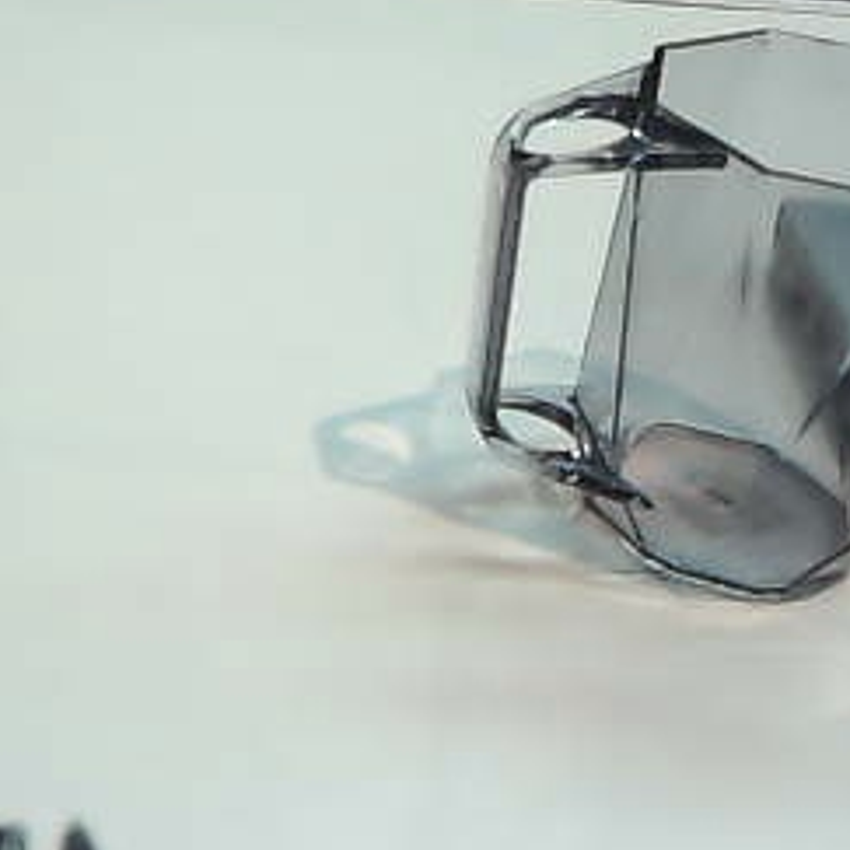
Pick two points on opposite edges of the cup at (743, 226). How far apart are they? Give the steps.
True size ~ 11.2 cm
Opposite edges: (591, 501), (842, 48)
Size in pixels = sqrt((842 - 591)**2 + (501 - 48)**2) = 518 px
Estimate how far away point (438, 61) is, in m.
0.578
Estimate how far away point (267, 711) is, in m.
0.304
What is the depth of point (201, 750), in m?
0.295
